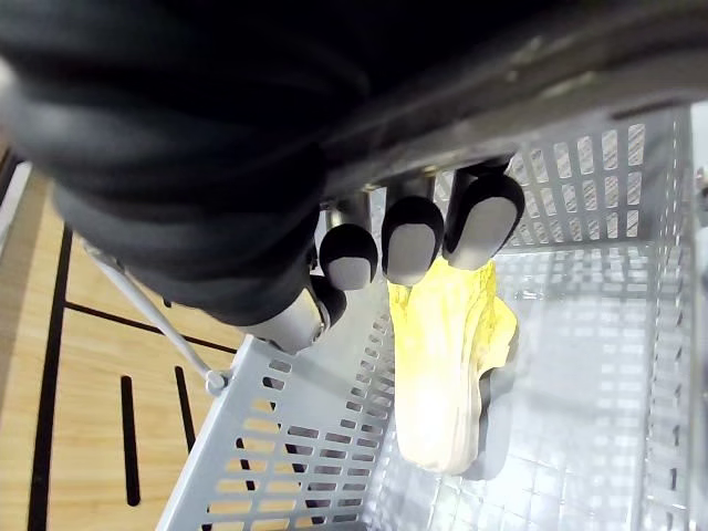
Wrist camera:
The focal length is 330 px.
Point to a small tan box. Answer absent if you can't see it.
absent

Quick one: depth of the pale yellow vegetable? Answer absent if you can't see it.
Around 0.254 m

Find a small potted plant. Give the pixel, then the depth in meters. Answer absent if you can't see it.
absent

